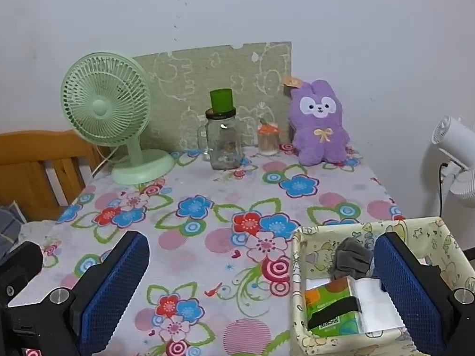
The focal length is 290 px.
Relative to the green desk fan, which way is the purple plush toy in the photo: right or left?
1) left 2) right
2)
i need to know: does the pale yellow cartoon fabric bin seen at (361, 353) go farther from the camera or closer to the camera when it's moved to the purple plush toy?
1) closer 2) farther
2)
When the purple plush toy is moved to the pale yellow cartoon fabric bin seen at (361, 353), is the motion up or down in the image?
1) down 2) up
1)
Imagine the robot picked up the green desk fan and placed it at the pale yellow cartoon fabric bin seen at (361, 353). Would it have moved the object closer to the camera or farther from the camera?
1) farther 2) closer
2)
To get the green desk fan over to the pale yellow cartoon fabric bin seen at (361, 353), would it have to go right or left in the image?
1) left 2) right
2)
